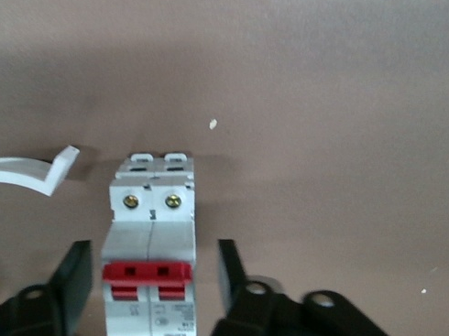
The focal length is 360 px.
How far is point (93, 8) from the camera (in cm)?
17.6
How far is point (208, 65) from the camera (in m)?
0.18
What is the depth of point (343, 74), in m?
0.18
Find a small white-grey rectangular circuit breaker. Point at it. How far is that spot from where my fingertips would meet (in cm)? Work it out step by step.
Where the fingertips would meet: at (153, 255), depth ≈ 16.4 cm
Small white-grey rectangular circuit breaker: at (151, 253), depth ≈ 13.7 cm
Forward = object depth - fingertip depth = 13.7 - 16.4 = -2.7 cm
Right of the fingertips ≈ 0.1 cm
Down from the fingertips ≈ -1.1 cm
Straight-line distance = √(forward² + right² + down²) = √((-2.7)² + 0.1² + (-1.1)²) = 2.9 cm
